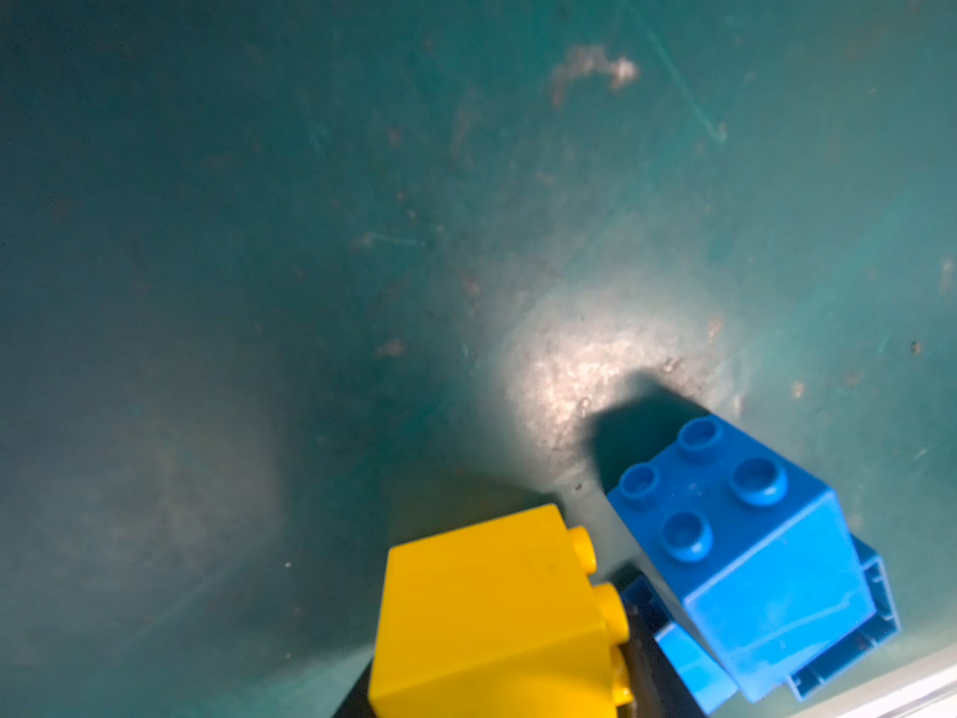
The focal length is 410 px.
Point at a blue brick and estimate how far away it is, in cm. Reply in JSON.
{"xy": [735, 523], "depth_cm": 7.4}
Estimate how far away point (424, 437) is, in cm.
8.3
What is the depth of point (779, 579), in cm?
7.2
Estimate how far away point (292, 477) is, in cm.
8.0
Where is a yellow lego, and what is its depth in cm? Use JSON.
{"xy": [501, 636], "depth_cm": 6.5}
